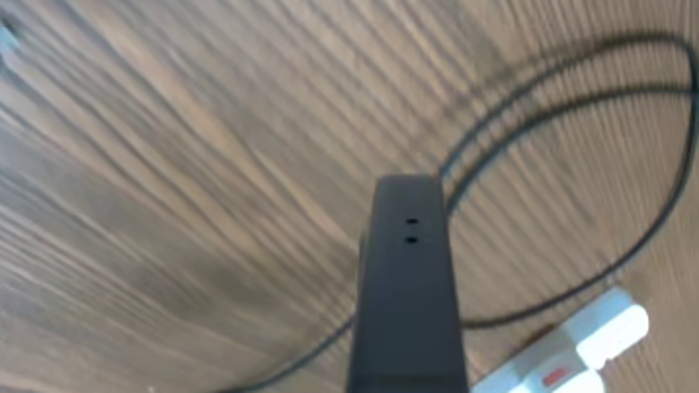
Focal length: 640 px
Of the spot at (309, 0) and the spot at (92, 356), which sits deeper in the scene? spot at (92, 356)
Less than 10 centimetres from the camera: is that where the spot at (49, 90) is? no
Check the photo: how much farther is the spot at (635, 12) than the spot at (77, 45), in centimetres? Digits only. 7.4
Please tell me the depth of the spot at (563, 26) as seen from the camera. Give it in centimetres. Digits only. 29.3
Could you work out the distance between the spot at (77, 45) and the spot at (563, 26), in centimetres? Digits only. 20.3
Tell me the distance between the camera and the spot at (30, 249). Give it in centimetres. Digits only. 27.3
